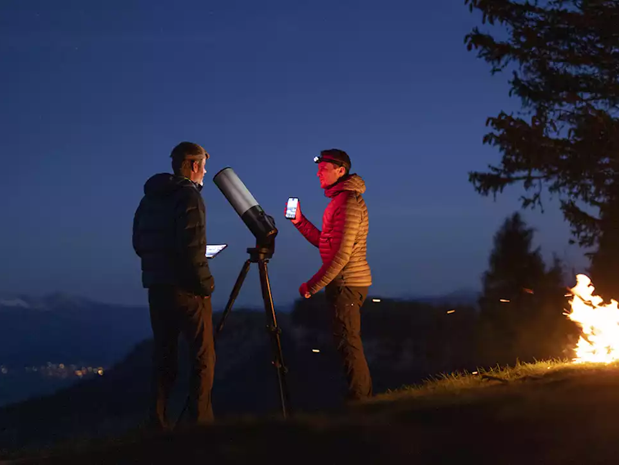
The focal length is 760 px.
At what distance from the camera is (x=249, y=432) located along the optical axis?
5.09 m

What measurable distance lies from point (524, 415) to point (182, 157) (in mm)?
3273

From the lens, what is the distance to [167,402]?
6325 millimetres

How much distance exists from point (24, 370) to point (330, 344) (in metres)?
8.65

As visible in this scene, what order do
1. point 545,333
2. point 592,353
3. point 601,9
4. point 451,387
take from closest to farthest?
point 451,387 → point 592,353 → point 601,9 → point 545,333

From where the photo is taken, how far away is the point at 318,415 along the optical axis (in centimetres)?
579

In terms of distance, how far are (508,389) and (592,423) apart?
1.83 m

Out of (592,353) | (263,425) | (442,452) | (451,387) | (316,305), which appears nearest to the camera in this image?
(442,452)

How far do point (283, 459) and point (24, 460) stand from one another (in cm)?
193

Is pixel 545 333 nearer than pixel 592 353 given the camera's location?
No

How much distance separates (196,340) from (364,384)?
6.45 feet

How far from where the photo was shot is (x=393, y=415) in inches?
212

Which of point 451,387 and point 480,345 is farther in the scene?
point 480,345

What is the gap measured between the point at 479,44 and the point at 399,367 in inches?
361

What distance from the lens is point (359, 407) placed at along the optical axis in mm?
6550

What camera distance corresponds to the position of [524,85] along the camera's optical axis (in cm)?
1588

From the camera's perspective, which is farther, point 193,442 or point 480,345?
point 480,345

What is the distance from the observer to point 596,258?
679 inches

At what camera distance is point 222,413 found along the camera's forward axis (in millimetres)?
6928

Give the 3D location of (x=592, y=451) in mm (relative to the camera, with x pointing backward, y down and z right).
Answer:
(-4103, 1193, 1548)

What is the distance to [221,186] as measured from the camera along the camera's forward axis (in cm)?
654

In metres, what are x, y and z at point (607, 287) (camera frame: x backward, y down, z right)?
(-17.21, 1.26, 6.83)

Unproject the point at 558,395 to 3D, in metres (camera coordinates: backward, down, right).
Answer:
(-5.73, 1.24, 1.90)
